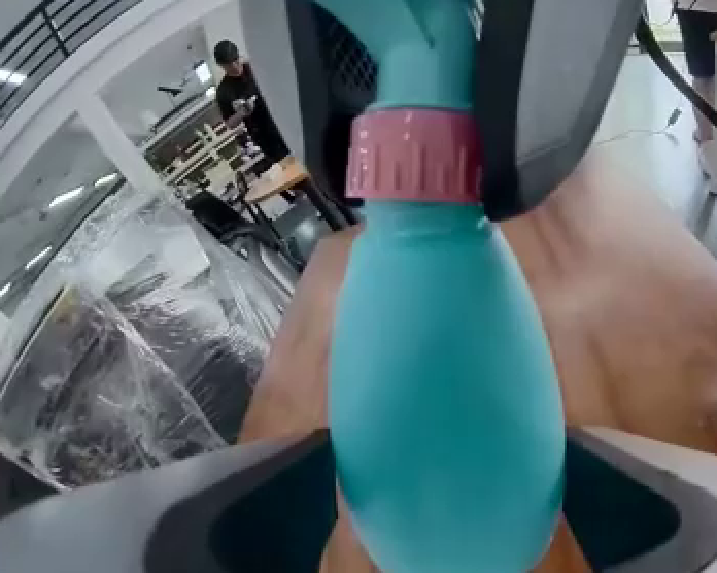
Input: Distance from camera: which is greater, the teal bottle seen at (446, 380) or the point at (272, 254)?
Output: the point at (272, 254)
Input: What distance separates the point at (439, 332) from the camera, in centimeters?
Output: 5.6cm
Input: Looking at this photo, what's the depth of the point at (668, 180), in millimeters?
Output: 990mm
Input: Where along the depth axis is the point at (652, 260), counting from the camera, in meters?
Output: 0.226m
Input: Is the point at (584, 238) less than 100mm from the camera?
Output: no
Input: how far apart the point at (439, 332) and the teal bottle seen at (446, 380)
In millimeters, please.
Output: 9mm
